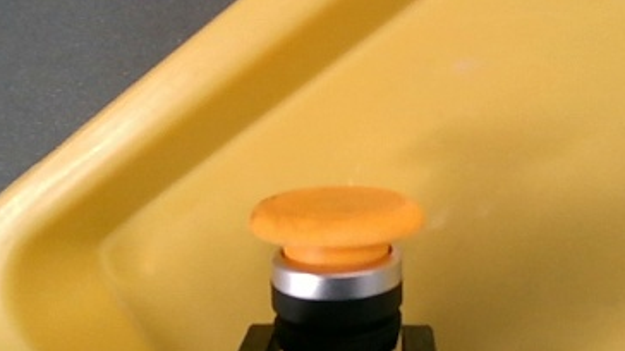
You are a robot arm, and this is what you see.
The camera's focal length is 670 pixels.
Q1. Please estimate the real-world length of the orange cap near x=327, y=229, taking its longest visible dimension. [centimeters] Digits only.
A1. 4

Q2. between the orange cap near x=327, y=229 and the yellow tray which is further from camera
A2. yellow tray

